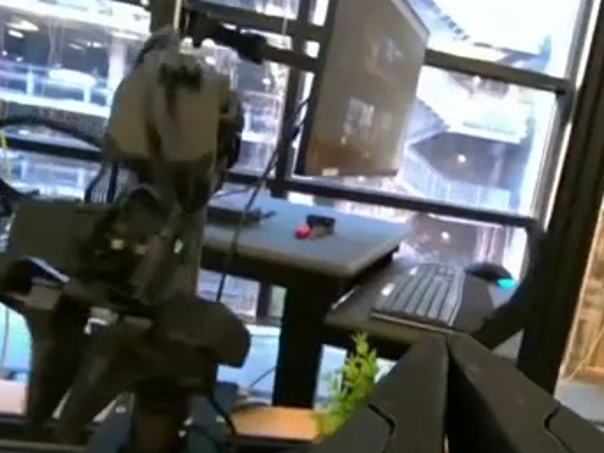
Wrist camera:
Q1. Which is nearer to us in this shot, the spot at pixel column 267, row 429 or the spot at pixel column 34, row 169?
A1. the spot at pixel column 267, row 429

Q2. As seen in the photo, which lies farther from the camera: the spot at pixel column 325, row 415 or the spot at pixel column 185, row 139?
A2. the spot at pixel column 325, row 415

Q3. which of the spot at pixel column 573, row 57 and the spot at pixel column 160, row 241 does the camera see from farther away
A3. the spot at pixel column 573, row 57

